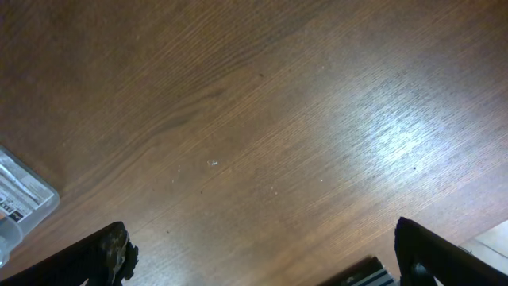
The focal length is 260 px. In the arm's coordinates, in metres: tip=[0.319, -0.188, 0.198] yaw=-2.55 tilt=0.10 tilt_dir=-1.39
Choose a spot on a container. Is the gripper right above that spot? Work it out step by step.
Container: pixel (28, 197)
Where the gripper would land: (245, 112)
Error right in the picture ≈ -0.239 m
Error up in the picture ≈ -0.085 m
Picture right, in the arm's axes = (cos(yaw), sin(yaw)) = (cos(-2.55), sin(-2.55)) = (-0.830, -0.558)
Picture up, in the arm's axes = (-sin(yaw), cos(yaw)) = (0.558, -0.830)
Move = error right · picture right + error up · picture up = -0.239 · (-0.830, -0.558) + (-0.085) · (0.558, -0.830) = (0.151, 0.204) m
Goal = tip + move = (0.319, -0.188) + (0.151, 0.204) = (0.470, 0.016) m
Length of the move = √(0.151² + 0.204²) = 0.254 m
Lined up (within 0.02 m)? 0.254 ≥ 0.02, so no
